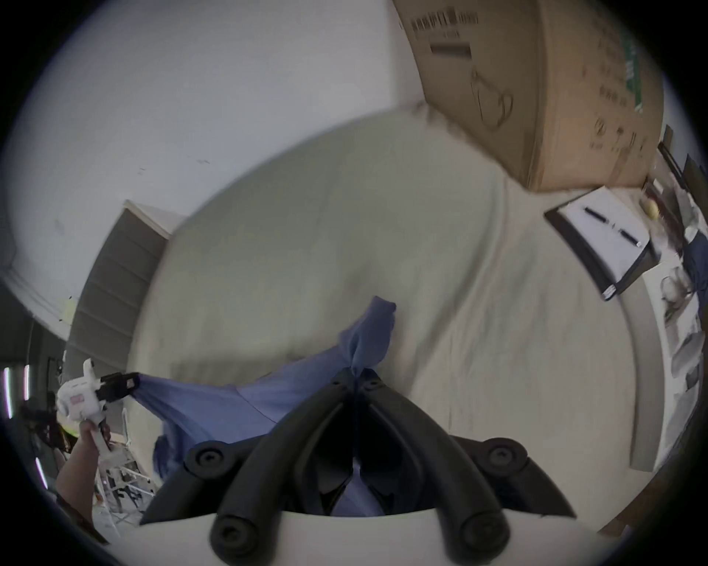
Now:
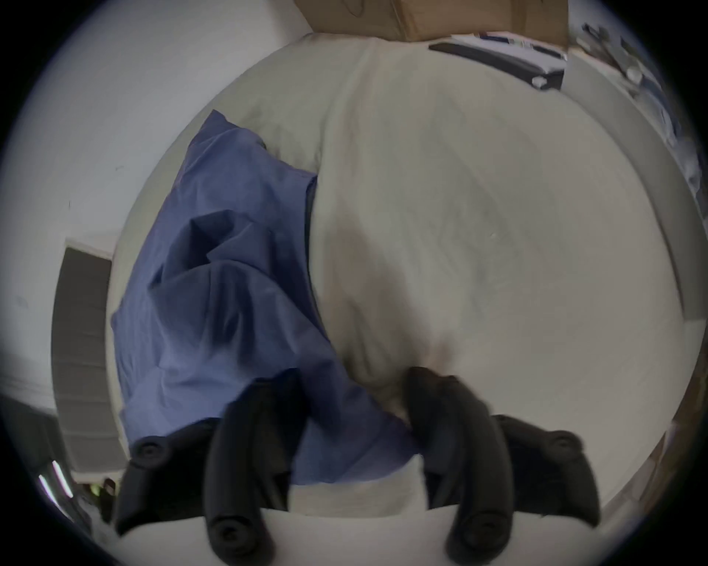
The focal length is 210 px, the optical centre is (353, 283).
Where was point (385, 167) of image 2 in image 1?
[492, 373]
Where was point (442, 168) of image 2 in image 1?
[519, 383]
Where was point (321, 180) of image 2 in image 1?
[454, 366]
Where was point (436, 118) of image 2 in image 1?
[531, 337]
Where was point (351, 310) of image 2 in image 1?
hidden
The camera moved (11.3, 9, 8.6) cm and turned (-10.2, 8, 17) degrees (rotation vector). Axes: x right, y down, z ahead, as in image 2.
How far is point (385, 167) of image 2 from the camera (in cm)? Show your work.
Match in image 1: (492, 373)
Lens distortion: too large to triangulate
Depth by eye ≈ 11.7 cm
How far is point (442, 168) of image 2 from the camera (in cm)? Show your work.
Match in image 1: (519, 383)
Lens distortion: too large to triangulate
Depth by eye ≈ 10.6 cm
